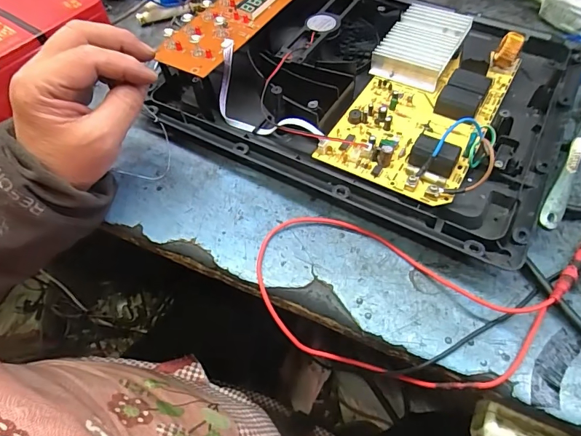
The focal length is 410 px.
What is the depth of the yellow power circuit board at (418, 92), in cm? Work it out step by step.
Opposite edges: (469, 15), (371, 182)
Physical span ≈ 18.1 cm
Span in pixels = √((469 − 371)² + (182 − 15)²) = 194 px
Distance from the camera = focal length × physical span ÷ span in pixels = 410 × 18.1 ÷ 194 = 38.3 cm
